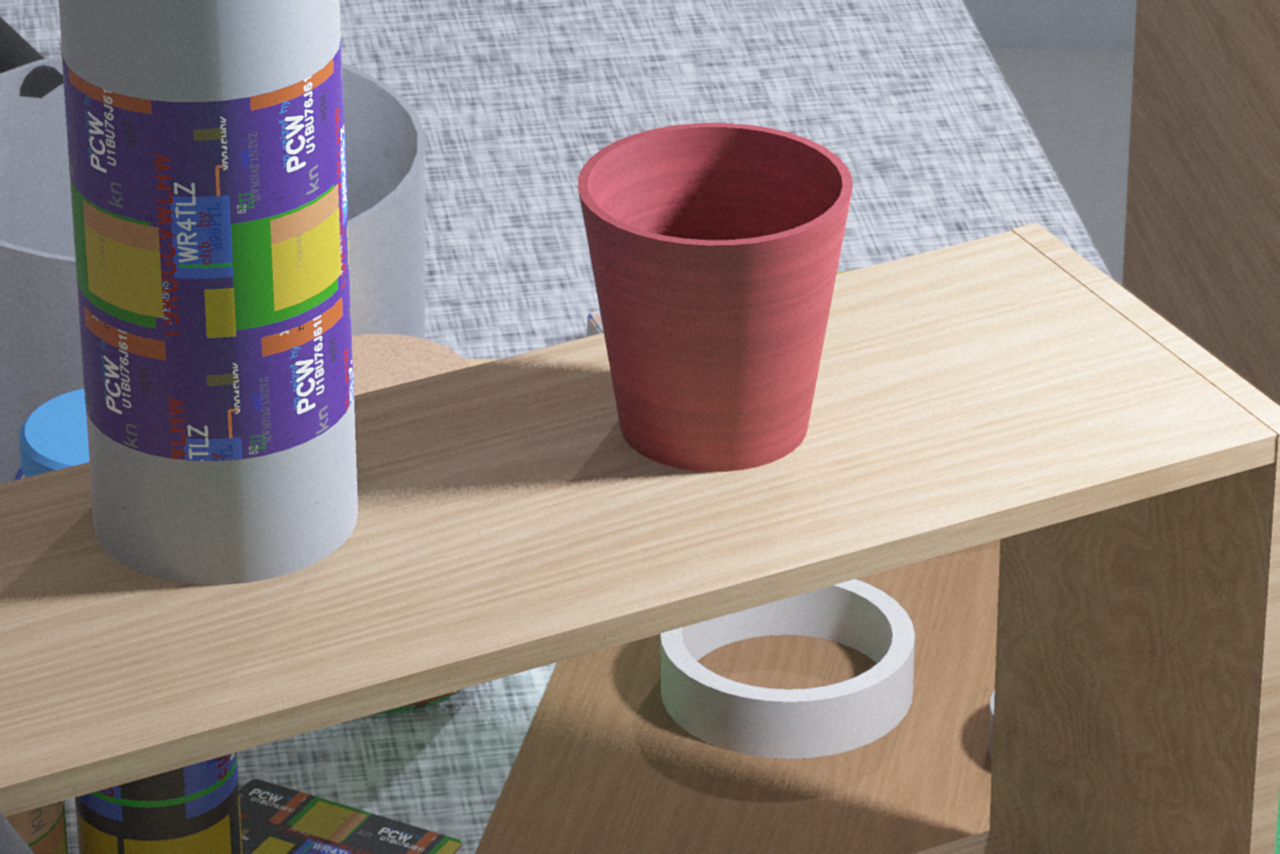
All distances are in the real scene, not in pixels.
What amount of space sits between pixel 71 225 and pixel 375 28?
305 millimetres

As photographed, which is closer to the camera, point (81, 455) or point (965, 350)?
point (965, 350)

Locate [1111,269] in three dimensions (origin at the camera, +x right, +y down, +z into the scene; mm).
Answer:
(371, -124, 3862)

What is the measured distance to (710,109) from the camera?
7.231 ft

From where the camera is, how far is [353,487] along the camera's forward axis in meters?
1.402

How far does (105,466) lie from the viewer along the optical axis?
1380mm

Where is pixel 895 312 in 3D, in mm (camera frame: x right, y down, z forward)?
(79, -35, 1522)

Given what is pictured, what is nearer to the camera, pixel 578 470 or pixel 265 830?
pixel 578 470

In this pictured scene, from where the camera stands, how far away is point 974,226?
82.76 inches

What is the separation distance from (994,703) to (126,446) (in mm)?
401

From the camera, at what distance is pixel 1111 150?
4047 mm

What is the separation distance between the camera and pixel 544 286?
205.5 centimetres

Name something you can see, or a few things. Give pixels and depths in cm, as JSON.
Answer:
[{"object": "cup", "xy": [714, 306], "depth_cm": 139.8}]

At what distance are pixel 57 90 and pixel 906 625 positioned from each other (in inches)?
17.60

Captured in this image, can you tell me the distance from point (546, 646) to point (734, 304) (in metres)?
0.117

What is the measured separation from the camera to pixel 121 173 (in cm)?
132.4

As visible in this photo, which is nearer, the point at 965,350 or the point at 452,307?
the point at 965,350

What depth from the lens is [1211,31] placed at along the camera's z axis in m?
2.573
